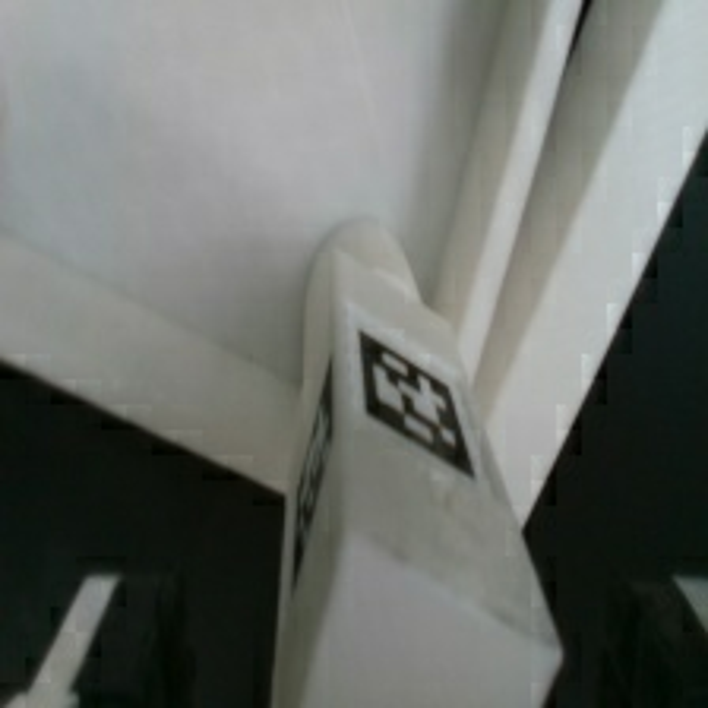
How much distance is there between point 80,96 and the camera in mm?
132

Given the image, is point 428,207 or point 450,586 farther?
point 428,207

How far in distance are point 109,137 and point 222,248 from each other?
0.110 ft

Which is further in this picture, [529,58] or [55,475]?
[55,475]

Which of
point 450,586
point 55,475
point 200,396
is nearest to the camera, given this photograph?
point 450,586

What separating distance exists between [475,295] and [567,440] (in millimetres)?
66

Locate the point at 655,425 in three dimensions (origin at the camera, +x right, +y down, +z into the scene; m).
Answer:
(0.102, 0.015, 0.173)

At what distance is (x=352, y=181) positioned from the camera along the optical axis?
0.470 feet

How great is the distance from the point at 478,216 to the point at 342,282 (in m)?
0.042

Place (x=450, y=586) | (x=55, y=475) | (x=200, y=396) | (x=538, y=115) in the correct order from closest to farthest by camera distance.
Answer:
(x=450, y=586) < (x=538, y=115) < (x=200, y=396) < (x=55, y=475)

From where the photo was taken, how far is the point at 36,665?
174 mm

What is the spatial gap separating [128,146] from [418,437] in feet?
0.323

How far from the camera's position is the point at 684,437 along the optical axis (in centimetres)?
17.5

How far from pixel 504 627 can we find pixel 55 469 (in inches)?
5.81

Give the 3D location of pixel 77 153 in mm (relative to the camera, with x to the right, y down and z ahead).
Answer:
(-76, -30, 136)

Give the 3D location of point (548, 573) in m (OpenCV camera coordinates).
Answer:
(0.069, 0.046, 0.182)

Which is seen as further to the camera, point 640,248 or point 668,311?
point 668,311

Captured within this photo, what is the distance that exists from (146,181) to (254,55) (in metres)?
0.036

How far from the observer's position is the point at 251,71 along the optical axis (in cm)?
13.4

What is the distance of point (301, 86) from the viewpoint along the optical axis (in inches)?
5.37

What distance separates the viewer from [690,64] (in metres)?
0.115

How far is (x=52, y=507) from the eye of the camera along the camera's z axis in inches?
6.32

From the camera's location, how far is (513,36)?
0.128 metres
